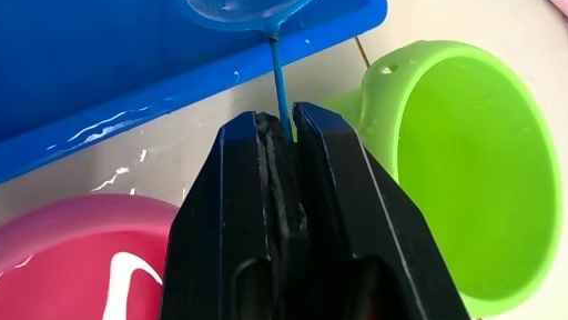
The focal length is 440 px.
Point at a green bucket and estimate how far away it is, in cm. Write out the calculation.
Position in the image: (499, 226)
Edge pixels: (395, 51), (546, 270)
Apparent size = √((546 − 395)² + (270 − 51)²) = 266 px
Actual size ≈ 11.7 cm
Depth = focal length × actual size ÷ apparent size = 440 × 11.7 ÷ 266 = 19.4 cm
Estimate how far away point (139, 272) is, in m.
0.178
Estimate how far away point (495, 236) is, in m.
0.210
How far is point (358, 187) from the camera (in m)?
0.064
